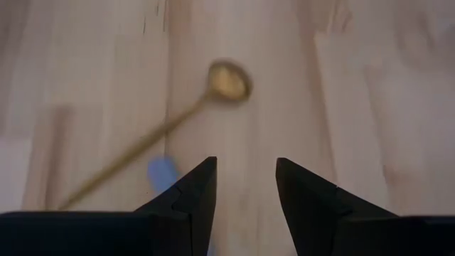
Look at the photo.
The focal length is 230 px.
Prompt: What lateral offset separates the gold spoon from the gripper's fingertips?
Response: 0.4 in left

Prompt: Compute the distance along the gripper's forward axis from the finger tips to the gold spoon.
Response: approx. 3.6 in

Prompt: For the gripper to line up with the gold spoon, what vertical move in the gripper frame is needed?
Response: 0.9 in up

